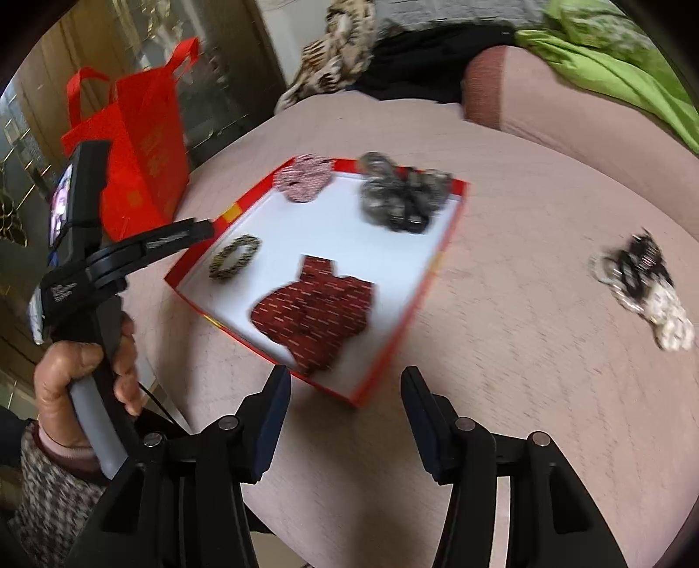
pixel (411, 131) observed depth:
420 mm
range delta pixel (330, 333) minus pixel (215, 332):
-63 mm
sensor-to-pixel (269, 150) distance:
490 mm
